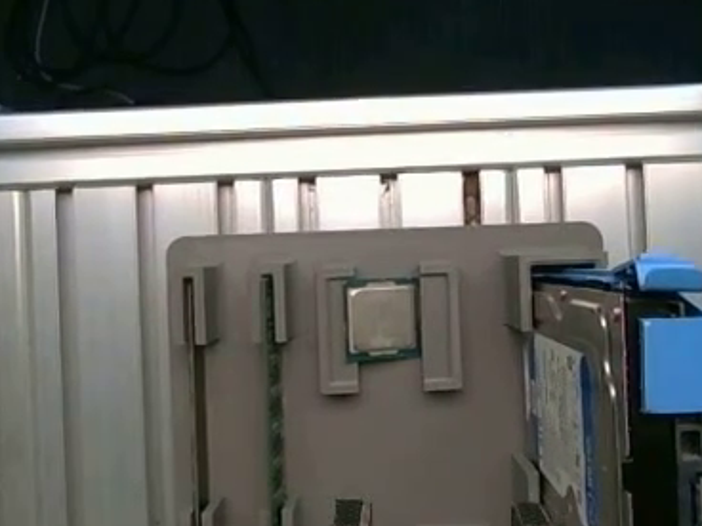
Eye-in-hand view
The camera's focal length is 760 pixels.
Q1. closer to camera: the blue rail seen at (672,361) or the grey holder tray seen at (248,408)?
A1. blue rail

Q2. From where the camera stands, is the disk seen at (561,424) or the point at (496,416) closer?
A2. disk seen at (561,424)

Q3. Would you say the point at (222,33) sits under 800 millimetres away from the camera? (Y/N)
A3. N

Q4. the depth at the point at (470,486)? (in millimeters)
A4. 354

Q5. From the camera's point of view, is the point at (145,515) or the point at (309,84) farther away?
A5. point at (309,84)

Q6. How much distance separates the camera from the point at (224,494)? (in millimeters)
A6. 363

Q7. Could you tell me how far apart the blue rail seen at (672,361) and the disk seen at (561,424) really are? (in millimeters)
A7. 85

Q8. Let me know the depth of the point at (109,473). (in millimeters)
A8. 375

